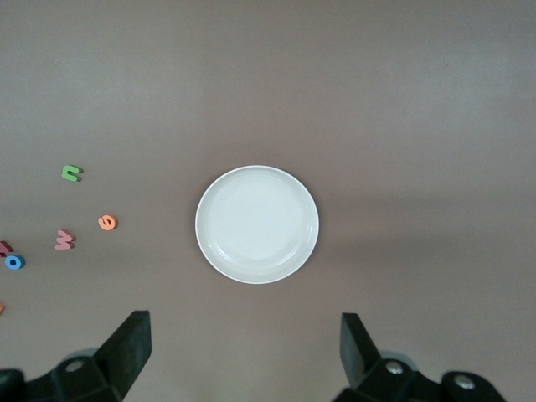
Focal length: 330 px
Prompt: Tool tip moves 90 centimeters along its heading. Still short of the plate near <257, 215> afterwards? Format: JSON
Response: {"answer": false}

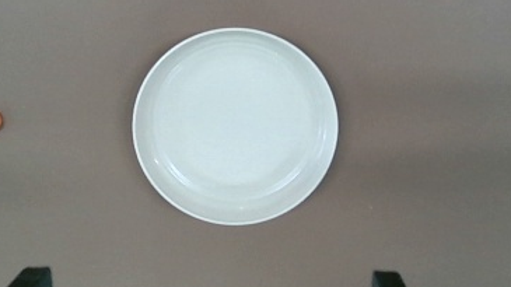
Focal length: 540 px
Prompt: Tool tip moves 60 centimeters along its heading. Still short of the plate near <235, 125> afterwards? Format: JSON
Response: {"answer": false}

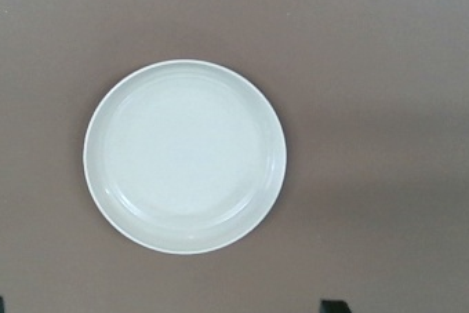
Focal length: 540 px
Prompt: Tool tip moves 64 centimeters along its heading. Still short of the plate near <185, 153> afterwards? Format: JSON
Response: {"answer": false}

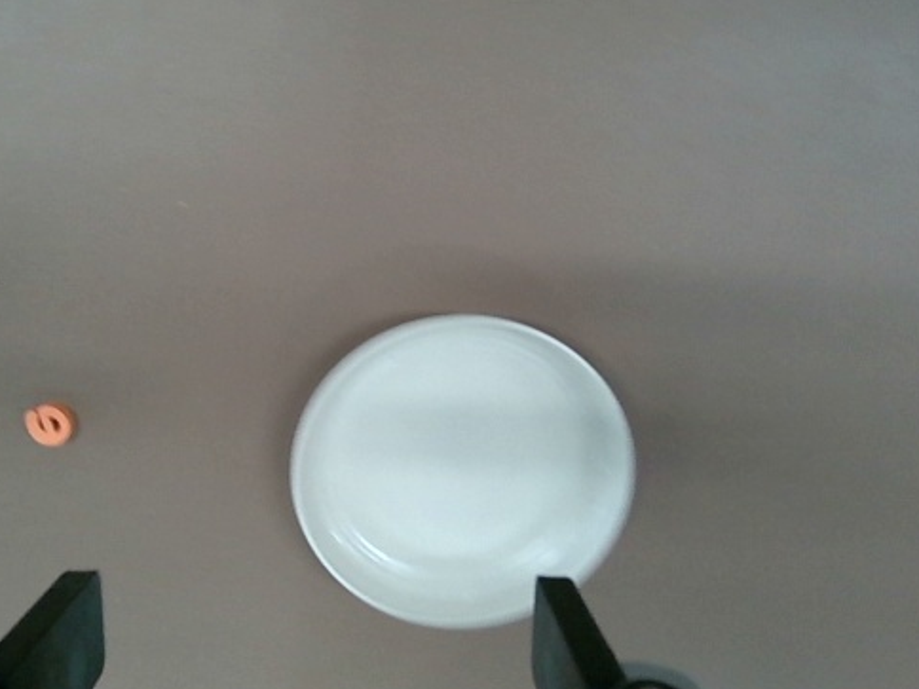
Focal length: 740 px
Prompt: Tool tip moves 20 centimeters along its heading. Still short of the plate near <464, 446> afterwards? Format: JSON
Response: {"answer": true}

